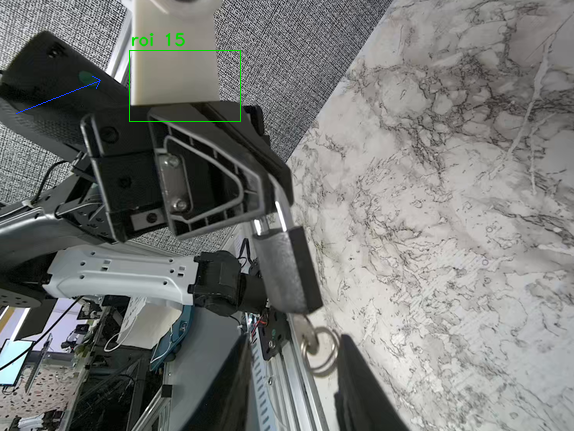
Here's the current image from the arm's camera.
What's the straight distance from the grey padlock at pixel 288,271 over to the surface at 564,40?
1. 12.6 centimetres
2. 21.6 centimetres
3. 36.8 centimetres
3
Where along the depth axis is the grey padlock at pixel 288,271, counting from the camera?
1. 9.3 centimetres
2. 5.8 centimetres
1
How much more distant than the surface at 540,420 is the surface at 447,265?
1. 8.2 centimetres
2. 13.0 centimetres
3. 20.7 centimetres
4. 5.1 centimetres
1
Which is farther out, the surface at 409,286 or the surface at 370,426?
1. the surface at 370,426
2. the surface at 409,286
2
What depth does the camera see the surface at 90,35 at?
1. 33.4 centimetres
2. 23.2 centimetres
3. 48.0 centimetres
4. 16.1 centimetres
3
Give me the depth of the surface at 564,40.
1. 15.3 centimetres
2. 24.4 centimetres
2
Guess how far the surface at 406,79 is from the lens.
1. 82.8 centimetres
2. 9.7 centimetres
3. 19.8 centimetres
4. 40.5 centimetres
4
